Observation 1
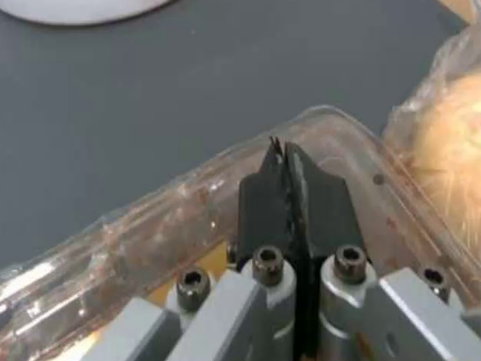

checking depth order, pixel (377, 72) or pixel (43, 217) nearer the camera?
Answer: pixel (43, 217)
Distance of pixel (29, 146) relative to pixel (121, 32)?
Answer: approx. 8.8 centimeters
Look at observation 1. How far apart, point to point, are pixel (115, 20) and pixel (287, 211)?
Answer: approx. 20.4 centimeters
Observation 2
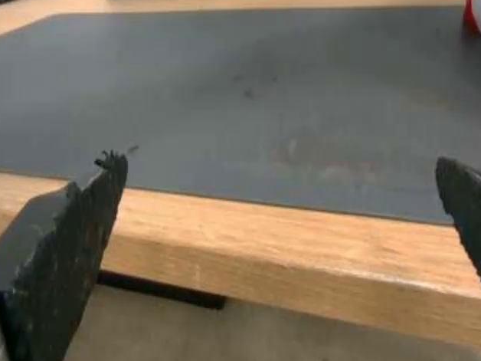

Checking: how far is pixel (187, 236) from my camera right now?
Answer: approx. 20.2 centimeters
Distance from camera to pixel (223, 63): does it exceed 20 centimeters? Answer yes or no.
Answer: yes
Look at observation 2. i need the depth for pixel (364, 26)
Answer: approx. 43.7 centimeters
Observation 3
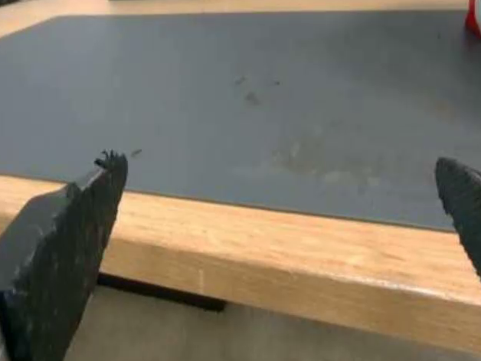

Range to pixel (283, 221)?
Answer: approx. 20.4 centimeters
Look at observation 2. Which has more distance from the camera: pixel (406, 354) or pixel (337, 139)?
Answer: pixel (406, 354)
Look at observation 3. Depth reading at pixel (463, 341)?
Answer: approx. 16.7 centimeters
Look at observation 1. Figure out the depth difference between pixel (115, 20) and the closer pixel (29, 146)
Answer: approx. 6.0 centimeters
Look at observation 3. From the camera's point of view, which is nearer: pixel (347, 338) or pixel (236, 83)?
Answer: pixel (236, 83)
